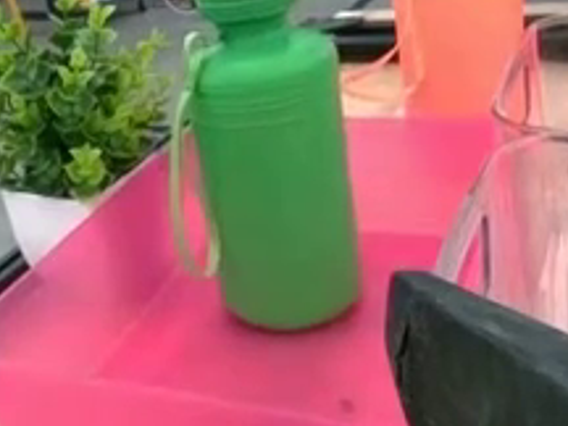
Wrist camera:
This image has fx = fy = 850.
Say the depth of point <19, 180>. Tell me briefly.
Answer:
Looking through the camera, point <19, 180> is about 0.439 metres away.
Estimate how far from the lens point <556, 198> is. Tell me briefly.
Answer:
From the viewpoint of this photo, point <556, 198> is 0.417 metres away.
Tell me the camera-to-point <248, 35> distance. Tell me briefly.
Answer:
The estimated depth of point <248, 35> from the camera is 0.378 metres.
